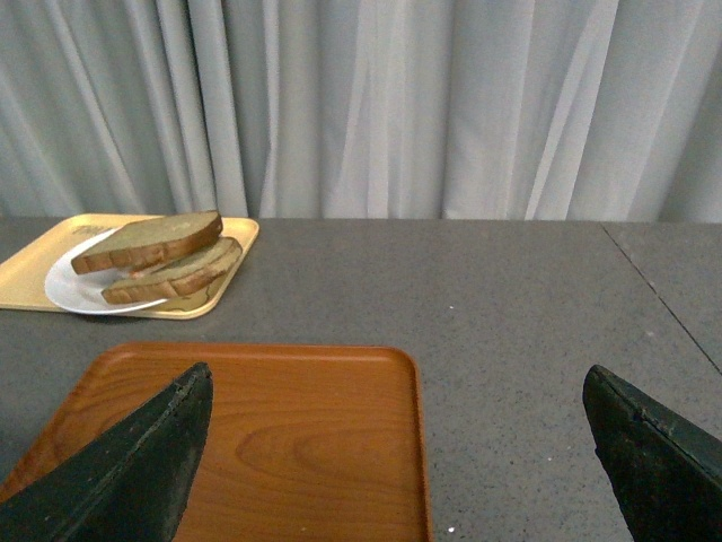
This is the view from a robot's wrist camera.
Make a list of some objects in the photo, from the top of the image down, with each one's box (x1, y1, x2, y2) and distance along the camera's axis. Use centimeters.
- white curtain: [0, 0, 722, 221]; 55.7 cm
- bread slice: [71, 210, 222, 274]; 48.4 cm
- yellow tray: [0, 213, 259, 320]; 57.1 cm
- white plate: [45, 229, 167, 315]; 51.9 cm
- bread slice: [102, 237, 243, 304]; 48.4 cm
- brown wooden tray: [0, 342, 432, 542]; 35.7 cm

